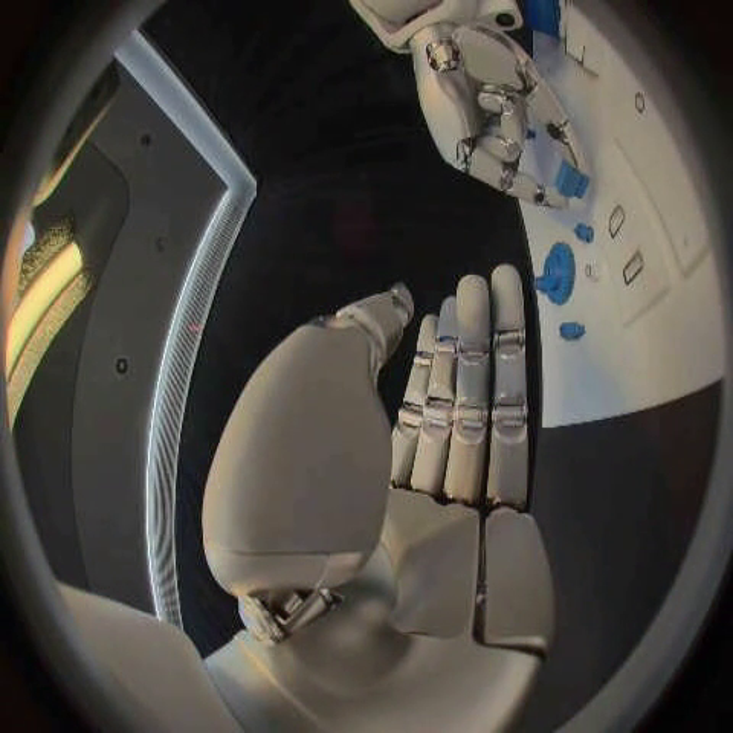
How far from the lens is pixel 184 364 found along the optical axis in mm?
800

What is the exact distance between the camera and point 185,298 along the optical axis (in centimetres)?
78.5

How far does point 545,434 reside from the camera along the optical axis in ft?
0.709
